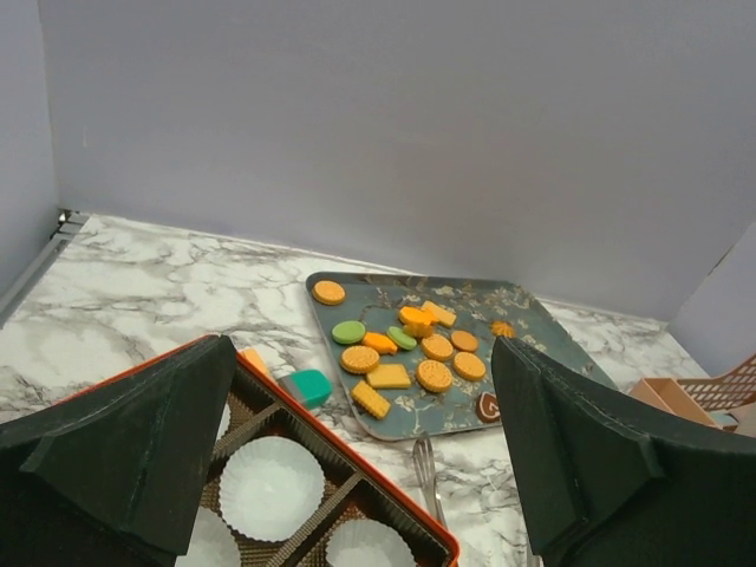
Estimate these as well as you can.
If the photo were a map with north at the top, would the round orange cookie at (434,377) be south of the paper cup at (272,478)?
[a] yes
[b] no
b

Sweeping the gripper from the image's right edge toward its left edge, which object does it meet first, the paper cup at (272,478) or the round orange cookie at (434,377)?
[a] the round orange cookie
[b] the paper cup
a

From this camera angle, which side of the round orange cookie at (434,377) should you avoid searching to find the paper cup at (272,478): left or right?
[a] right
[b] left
a

